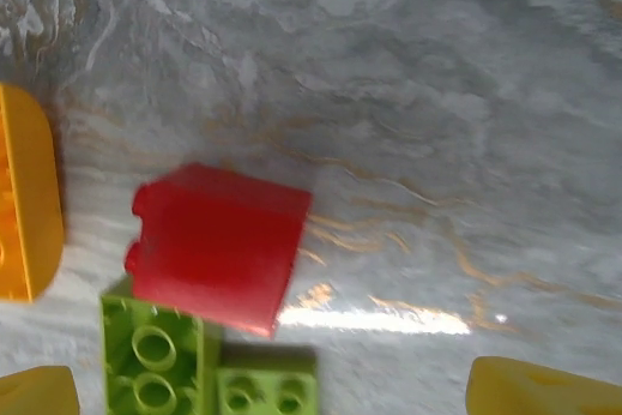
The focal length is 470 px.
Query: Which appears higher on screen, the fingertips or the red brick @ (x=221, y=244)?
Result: the red brick @ (x=221, y=244)
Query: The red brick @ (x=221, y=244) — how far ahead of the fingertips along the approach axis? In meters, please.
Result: 0.029
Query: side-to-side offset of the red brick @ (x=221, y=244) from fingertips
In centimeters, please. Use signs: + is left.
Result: +1.2
